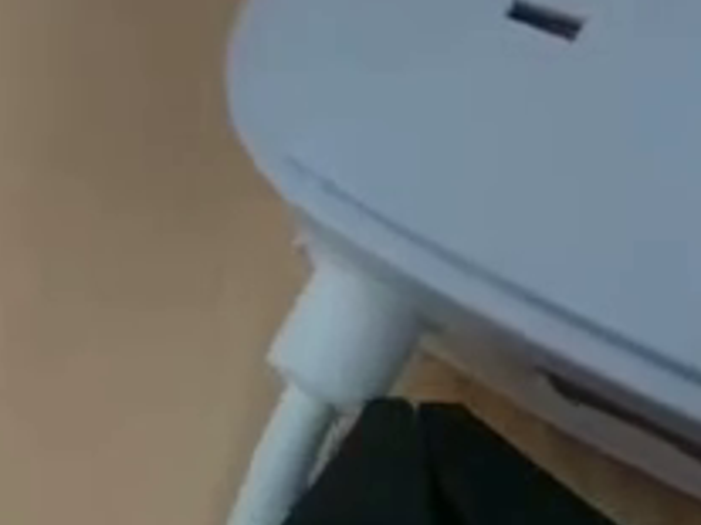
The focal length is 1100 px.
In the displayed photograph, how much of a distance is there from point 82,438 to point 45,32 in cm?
6.5

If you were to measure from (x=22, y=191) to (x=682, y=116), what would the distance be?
4.09 inches

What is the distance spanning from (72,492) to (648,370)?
8.7 cm

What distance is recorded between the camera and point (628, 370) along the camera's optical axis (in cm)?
8.0

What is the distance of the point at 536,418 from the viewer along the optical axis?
4.96 inches

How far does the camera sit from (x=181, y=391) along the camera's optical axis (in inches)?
5.58

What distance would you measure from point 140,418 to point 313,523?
70 millimetres

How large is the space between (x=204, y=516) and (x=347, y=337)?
4.8 centimetres

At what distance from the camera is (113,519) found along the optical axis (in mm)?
138

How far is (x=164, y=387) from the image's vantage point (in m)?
0.14

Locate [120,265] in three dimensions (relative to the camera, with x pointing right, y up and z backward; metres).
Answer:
(-0.032, 0.000, -0.150)

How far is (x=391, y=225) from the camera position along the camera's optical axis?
0.09 meters

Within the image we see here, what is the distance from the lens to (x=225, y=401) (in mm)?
140

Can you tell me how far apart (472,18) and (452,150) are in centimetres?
1.2

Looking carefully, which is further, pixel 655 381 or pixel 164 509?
pixel 164 509

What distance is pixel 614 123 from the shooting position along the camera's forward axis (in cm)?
8.6

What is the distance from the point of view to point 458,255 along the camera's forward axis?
0.277 feet

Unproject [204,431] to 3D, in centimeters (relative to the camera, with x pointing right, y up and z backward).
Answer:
(-1.9, -2.1, -13.9)

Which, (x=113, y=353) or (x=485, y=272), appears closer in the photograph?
(x=485, y=272)

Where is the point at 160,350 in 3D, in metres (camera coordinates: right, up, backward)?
(-0.025, -0.012, -0.144)
